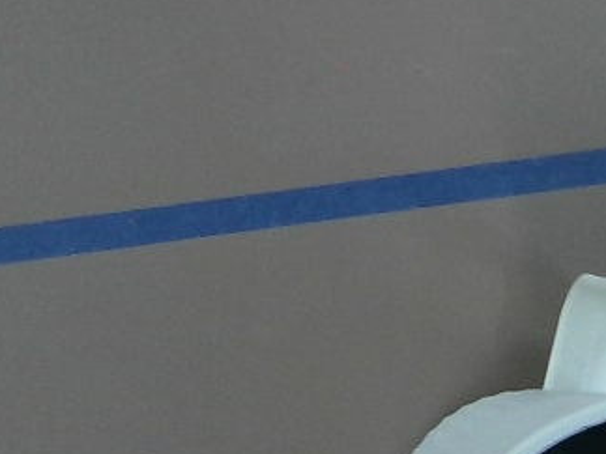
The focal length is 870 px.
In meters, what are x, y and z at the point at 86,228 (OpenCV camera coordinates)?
(-0.058, 0.000, 0.240)

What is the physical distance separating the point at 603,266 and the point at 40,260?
15.2 centimetres

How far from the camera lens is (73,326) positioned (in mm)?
237

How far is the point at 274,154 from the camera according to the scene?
0.24 m

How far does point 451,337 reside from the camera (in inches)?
9.20

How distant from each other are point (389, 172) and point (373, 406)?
6.3 centimetres

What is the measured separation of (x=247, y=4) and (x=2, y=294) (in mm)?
103

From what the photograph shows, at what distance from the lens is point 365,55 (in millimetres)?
243

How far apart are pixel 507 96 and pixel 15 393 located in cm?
15.4

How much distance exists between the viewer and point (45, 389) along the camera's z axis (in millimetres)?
235

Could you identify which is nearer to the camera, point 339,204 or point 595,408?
point 595,408

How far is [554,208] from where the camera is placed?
0.776 ft

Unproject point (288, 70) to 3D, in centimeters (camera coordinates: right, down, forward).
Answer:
(-0.4, -4.4, 24.3)

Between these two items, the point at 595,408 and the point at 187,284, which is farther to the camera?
the point at 187,284

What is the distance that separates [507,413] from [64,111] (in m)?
0.14

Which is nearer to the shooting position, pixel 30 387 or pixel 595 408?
pixel 595 408

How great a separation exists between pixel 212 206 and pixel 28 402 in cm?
6.9

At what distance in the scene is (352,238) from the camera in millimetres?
237

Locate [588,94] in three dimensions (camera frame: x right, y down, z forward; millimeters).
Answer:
(80, -37, 240)

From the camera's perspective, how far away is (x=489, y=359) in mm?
233

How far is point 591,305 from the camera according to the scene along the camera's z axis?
0.23m
